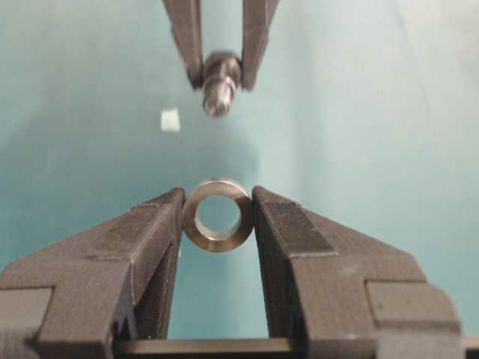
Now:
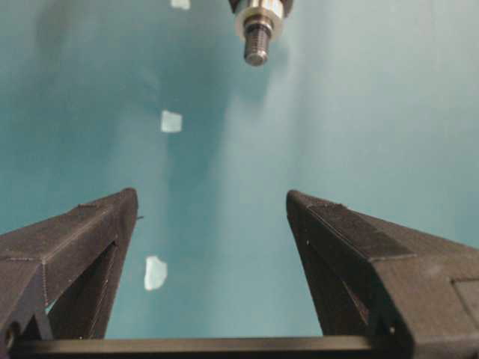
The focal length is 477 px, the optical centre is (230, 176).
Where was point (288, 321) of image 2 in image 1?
out of view
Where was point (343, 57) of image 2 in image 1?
[344, 149]
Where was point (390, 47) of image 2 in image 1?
[391, 134]
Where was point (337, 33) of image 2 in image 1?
[333, 126]
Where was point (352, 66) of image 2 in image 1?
[354, 157]
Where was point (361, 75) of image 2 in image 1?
[366, 165]
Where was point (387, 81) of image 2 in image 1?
[394, 168]
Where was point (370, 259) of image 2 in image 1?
on the gripper
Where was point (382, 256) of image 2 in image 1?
on the gripper
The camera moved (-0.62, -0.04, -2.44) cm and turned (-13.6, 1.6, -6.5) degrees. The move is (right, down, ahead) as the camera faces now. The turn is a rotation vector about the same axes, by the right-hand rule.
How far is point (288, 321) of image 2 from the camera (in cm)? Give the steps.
Match in image 1: out of view, so can't triangulate
Estimated depth ≈ 25.0 cm
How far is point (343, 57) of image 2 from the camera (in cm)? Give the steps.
Match in image 1: (344, 149)
Lens distortion: small
Corrected for the turn = (344, 149) rotated by (13.6, -1.6, 6.5) degrees = (343, 46)
Shift in y = 46 − 57 = -11 px
Pixels from centre = 46 − 176 = -130 px
Depth = (focal length × move down − pixels from centre × move ahead) ÷ shift = (477 × (-0.04) − (-130) × (-2.44)) ÷ (-11) = (-19.08 − 317.2) ÷ (-11) = -336.28 ÷ (-11) = 30.6 cm
